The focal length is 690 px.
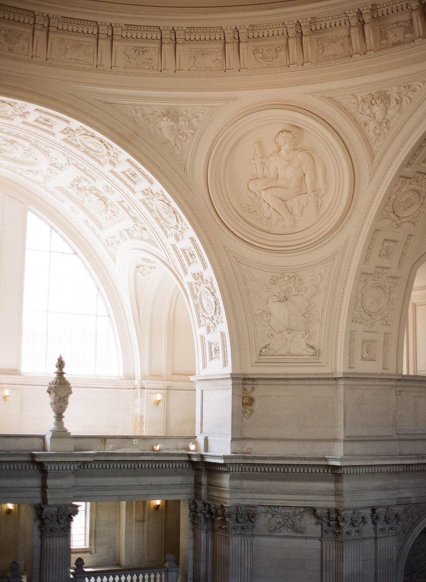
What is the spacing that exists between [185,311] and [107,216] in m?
4.84

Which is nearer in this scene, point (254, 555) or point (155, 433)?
point (254, 555)

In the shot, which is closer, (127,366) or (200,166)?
(200,166)

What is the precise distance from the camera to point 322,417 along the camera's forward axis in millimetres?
17391

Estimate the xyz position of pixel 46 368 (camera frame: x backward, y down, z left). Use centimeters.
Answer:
(-2305, 257, 557)

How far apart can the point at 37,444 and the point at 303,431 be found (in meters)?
6.62

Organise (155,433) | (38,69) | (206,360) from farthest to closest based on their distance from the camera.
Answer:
1. (155,433)
2. (206,360)
3. (38,69)

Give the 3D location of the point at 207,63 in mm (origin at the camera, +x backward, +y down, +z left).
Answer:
(-16969, -5598, 135)

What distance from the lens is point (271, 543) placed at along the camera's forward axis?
1723cm

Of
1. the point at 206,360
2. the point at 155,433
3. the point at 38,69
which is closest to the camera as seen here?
the point at 38,69

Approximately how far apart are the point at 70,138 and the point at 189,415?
427 inches

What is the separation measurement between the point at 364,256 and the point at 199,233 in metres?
4.25

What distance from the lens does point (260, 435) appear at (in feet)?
57.6

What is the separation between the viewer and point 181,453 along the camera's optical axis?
18.3 metres

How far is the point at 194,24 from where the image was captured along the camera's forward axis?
16781mm

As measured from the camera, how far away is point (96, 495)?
17.3m

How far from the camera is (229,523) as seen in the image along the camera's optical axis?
17.2m

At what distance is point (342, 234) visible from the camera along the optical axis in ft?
57.7

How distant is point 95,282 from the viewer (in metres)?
24.6

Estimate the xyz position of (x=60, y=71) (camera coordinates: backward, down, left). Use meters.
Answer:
(-16.27, -5.17, 3.60)

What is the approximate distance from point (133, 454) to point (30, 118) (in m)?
8.86

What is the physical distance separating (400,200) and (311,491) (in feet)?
24.8

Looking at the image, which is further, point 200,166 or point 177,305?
point 177,305
